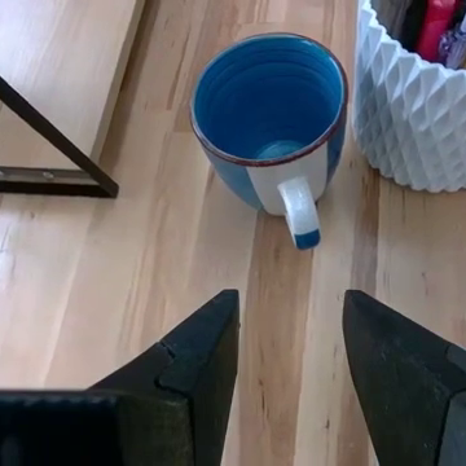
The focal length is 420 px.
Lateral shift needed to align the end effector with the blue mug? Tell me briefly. 0.2 centimeters left, approximately.
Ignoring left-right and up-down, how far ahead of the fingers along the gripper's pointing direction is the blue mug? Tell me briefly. I'd say 19.9 centimeters.
